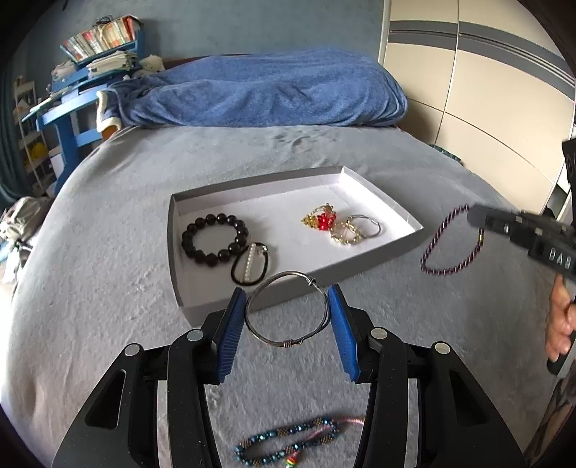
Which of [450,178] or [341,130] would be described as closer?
[450,178]

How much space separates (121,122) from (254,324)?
0.918 meters

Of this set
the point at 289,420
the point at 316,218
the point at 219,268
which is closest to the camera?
the point at 289,420

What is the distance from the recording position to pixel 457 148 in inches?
41.11

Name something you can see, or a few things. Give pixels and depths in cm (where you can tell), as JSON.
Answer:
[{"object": "blue desk", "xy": [67, 142]}, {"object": "silver wire bangle", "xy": [284, 344]}, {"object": "blue blanket", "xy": [270, 94], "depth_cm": 75.0}, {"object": "pink cord bracelet", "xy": [288, 437]}, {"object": "grey tray", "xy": [346, 268], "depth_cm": 21.3}, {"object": "wardrobe", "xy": [486, 108]}]

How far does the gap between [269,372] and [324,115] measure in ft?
3.004

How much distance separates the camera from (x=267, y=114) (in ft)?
2.553

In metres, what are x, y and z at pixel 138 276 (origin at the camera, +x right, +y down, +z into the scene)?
(-0.172, 0.044, 0.209)

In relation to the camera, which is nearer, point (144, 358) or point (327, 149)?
point (144, 358)

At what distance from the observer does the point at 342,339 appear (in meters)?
0.083

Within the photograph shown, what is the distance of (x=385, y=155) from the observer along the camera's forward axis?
0.582 m

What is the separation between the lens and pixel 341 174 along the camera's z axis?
0.383 m

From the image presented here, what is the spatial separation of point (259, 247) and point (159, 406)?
0.658 ft

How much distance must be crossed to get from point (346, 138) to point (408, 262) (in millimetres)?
544

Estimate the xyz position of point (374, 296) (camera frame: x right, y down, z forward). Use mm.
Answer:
(91, 62, 215)

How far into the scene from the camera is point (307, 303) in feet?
0.679

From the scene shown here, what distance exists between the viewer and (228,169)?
41.7cm

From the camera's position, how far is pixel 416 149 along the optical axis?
0.696 m
